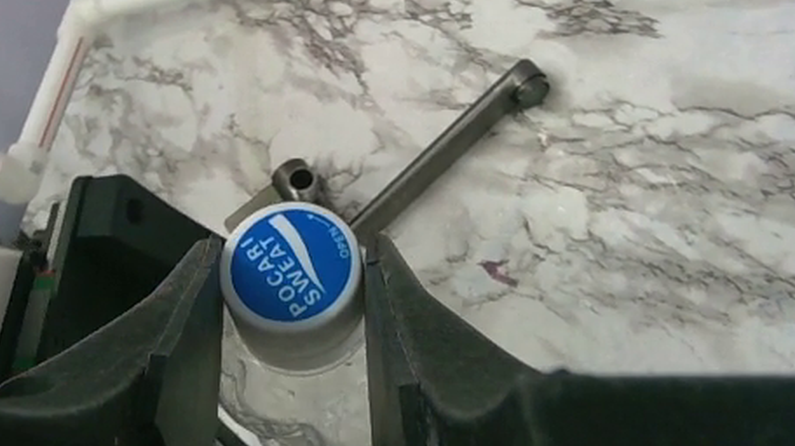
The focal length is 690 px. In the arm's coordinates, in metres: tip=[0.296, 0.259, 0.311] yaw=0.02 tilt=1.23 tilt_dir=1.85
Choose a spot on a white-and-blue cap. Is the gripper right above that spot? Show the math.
White-and-blue cap: pixel (292, 258)
Spot straight below the gripper: (301, 252)
Offset right in the image ≈ 0.007 m
Offset up in the image ≈ -0.003 m
Image right, in the arm's axes = (cos(yaw), sin(yaw)) = (cos(0.02), sin(0.02)) = (1.000, 0.020)
Image up, in the arm's axes = (-sin(yaw), cos(yaw)) = (-0.020, 1.000)
Move = offset right · image right + offset up · image up = 0.007 · (1.000, 0.020) + (-0.003) · (-0.020, 1.000) = (0.007, -0.003) m
New position = tip + move = (0.296, 0.259) + (0.007, -0.003) = (0.303, 0.256) m
Length of the move = √(0.007² + (-0.003)²) = 0.008 m
Lined up (within 0.02 m)? 0.008 < 0.02, so yes
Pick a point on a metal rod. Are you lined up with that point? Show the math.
Metal rod: pixel (448, 155)
Spot straight below the gripper: (301, 252)
Offset right in the image ≈ -0.098 m (measured in the arm's xy plane; from this camera angle, the point appears right of the landing spot)
Offset up in the image ≈ 0.104 m
Image right, in the arm's axes = (cos(yaw), sin(yaw)) = (cos(0.02), sin(0.02)) = (1.000, 0.020)
Image up, in the arm's axes = (-sin(yaw), cos(yaw)) = (-0.020, 1.000)
Move = offset right · image right + offset up · image up = -0.098 · (1.000, 0.020) + 0.104 · (-0.020, 1.000) = (-0.100, 0.102) m
New position = tip + move = (0.296, 0.259) + (-0.100, 0.102) = (0.196, 0.361) m
Length of the move = √((-0.100)² + 0.102²) = 0.143 m
Lined up (within 0.02 m)? 0.143 ≥ 0.02, so no
